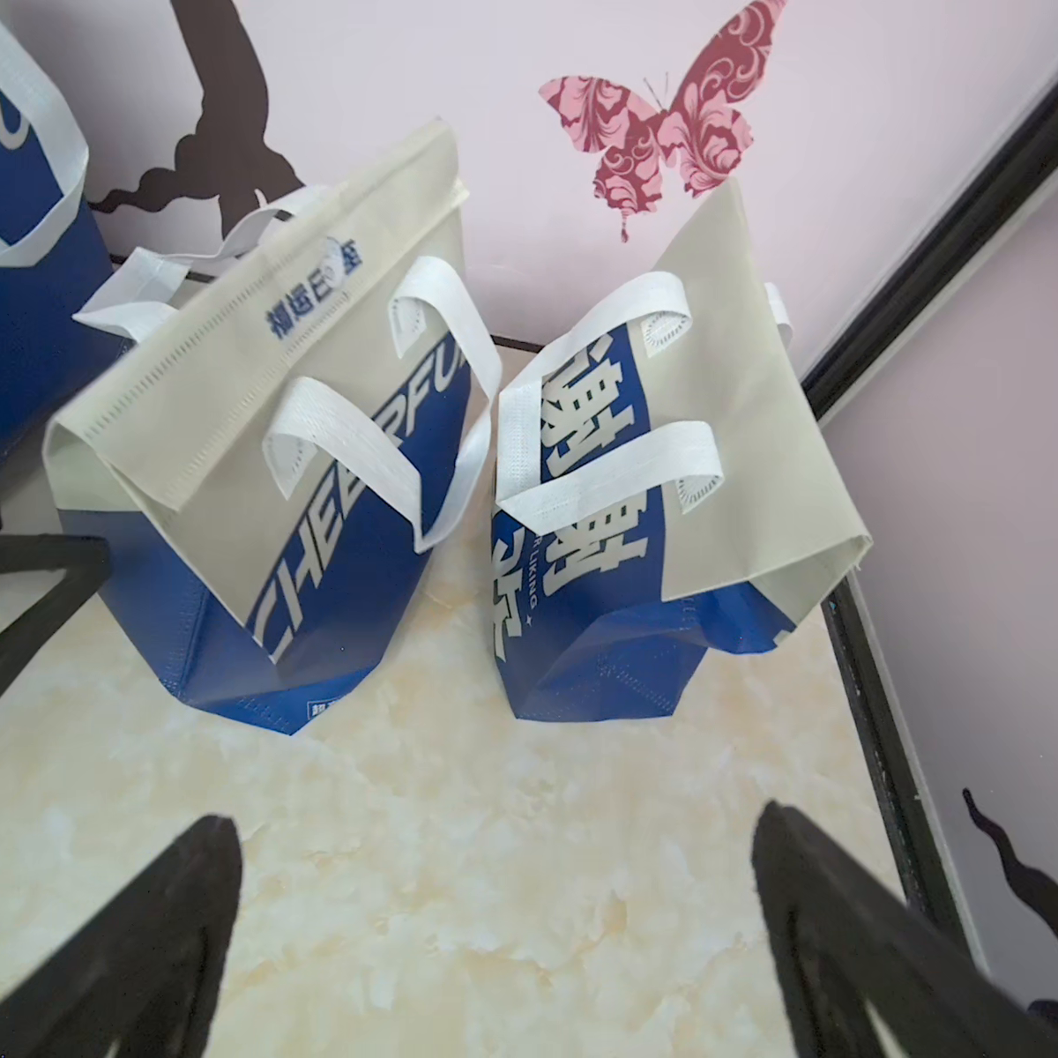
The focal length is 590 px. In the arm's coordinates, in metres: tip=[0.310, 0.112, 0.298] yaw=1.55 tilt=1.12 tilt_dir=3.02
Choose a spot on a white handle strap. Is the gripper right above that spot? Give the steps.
White handle strap: pixel (320, 420)
Where the gripper would land: (393, 950)
Gap right in the picture ≈ -0.054 m
Gap up in the picture ≈ 0.130 m
Picture right, in the arm's axes = (cos(yaw), sin(yaw)) = (cos(1.55), sin(1.55)) = (0.021, 1.000)
Picture up, in the arm's axes = (-sin(yaw), cos(yaw)) = (-1.000, 0.021)
Move = gap right * picture right + gap up * picture up = -0.054 * (0.021, 1.000) + 0.130 * (-1.000, 0.021) = (-0.131, -0.051) m
New position = tip + move = (0.310, 0.112) + (-0.131, -0.051) = (0.179, 0.061) m
Length of the move = sqrt((-0.131)^2 + (-0.051)^2) = 0.141 m
Lined up (within 0.02 m)? 0.141 >= 0.02, so no
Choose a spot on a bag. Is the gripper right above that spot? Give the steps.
Bag: pixel (679, 531)
Where the gripper would land: (393, 950)
Gap right in the picture ≈ 0.099 m
Gap up in the picture ≈ 0.135 m
Picture right, in the arm's axes = (cos(yaw), sin(yaw)) = (cos(1.55), sin(1.55)) = (0.021, 1.000)
Picture up, in the arm's axes = (-sin(yaw), cos(yaw)) = (-1.000, 0.021)
Move = gap right * picture right + gap up * picture up = 0.099 * (0.021, 1.000) + 0.135 * (-1.000, 0.021) = (-0.133, 0.102) m
New position = tip + move = (0.310, 0.112) + (-0.133, 0.102) = (0.177, 0.214) m
Length of the move = sqrt((-0.133)^2 + 0.102^2) = 0.168 m
Lined up (within 0.02 m)? 0.168 >= 0.02, so no
